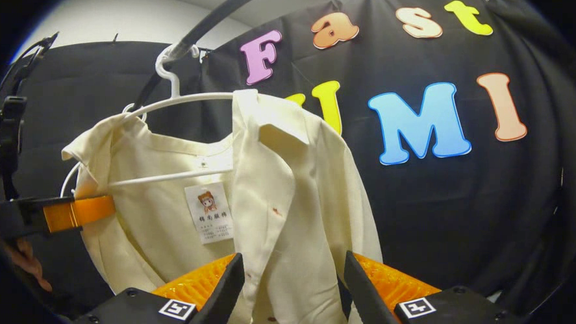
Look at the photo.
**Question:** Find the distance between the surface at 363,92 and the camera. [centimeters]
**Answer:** 73.7

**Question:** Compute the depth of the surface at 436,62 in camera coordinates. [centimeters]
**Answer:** 57.3

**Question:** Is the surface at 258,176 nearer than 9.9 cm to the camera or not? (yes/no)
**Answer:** no

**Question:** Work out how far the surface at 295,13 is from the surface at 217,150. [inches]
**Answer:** 43.7

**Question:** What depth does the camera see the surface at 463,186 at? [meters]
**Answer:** 0.565

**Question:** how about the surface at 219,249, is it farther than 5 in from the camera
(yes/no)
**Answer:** yes

